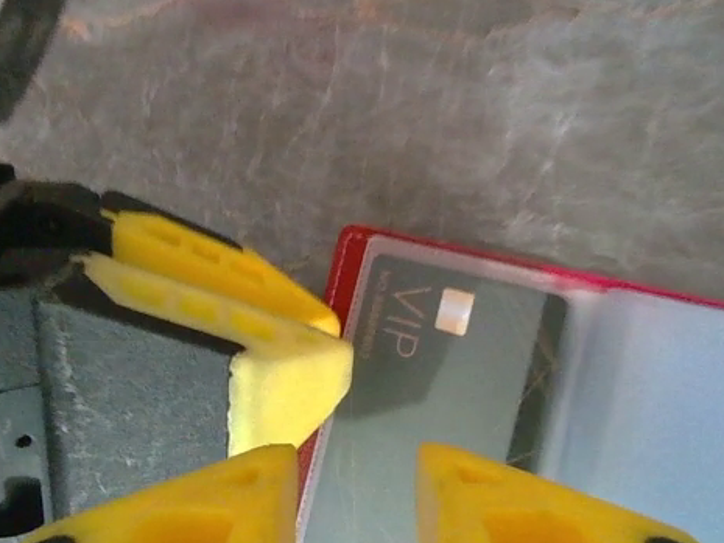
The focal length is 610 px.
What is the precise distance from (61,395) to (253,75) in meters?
0.14

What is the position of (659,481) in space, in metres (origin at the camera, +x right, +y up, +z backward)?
(0.063, -0.044, -0.131)

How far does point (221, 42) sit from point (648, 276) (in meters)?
0.17

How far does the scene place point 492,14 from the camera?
0.572ft

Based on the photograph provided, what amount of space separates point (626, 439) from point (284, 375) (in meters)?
0.08

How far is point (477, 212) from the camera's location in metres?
0.17

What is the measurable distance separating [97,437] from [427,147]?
0.383ft

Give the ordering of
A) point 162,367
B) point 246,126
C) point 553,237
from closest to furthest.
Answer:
1. point 162,367
2. point 553,237
3. point 246,126

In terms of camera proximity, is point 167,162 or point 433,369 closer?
point 433,369

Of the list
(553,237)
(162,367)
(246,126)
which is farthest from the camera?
(246,126)

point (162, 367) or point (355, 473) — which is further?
point (355, 473)

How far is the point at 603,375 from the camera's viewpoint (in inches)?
5.61

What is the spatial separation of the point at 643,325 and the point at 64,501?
12.7 centimetres

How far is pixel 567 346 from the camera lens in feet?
0.50

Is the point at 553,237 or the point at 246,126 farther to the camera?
the point at 246,126

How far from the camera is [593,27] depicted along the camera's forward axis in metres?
0.16

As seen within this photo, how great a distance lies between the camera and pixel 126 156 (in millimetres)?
245

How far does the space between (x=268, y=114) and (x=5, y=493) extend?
140 millimetres

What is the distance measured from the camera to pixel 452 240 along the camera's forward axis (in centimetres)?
17.1

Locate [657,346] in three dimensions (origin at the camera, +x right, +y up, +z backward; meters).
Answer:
(0.066, -0.017, -0.136)

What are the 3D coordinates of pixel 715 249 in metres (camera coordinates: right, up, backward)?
(0.081, 0.005, -0.139)

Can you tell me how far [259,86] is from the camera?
215 millimetres

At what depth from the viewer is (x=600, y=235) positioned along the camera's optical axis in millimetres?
152
